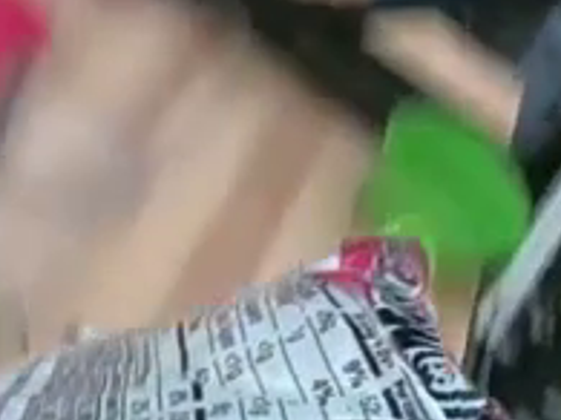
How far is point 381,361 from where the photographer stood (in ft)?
0.37

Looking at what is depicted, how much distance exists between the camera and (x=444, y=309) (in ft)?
1.95

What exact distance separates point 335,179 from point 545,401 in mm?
300

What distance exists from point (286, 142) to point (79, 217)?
0.17 metres

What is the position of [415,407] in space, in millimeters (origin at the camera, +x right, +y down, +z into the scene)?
(16, 23, 105)

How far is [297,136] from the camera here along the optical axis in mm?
621

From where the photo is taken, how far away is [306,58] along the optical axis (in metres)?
0.66

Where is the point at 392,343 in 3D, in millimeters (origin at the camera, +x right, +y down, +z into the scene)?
(14, 17, 115)

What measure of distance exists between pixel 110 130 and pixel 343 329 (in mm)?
437

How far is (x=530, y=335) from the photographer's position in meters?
0.73

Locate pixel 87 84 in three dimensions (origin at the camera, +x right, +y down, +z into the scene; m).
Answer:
(-0.108, -0.069, 0.553)

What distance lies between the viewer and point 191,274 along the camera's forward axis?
1.663 feet

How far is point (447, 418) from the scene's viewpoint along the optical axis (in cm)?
10.2

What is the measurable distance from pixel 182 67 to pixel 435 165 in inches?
6.87

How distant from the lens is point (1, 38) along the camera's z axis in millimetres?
420

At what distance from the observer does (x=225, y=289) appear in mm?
514

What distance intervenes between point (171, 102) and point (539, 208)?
0.833 feet
